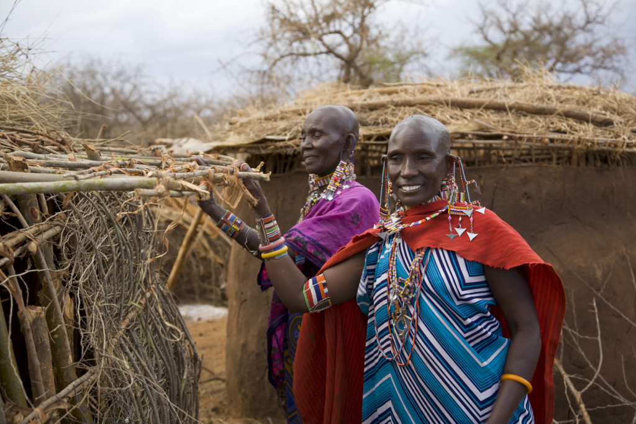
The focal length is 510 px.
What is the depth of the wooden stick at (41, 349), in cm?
191.5
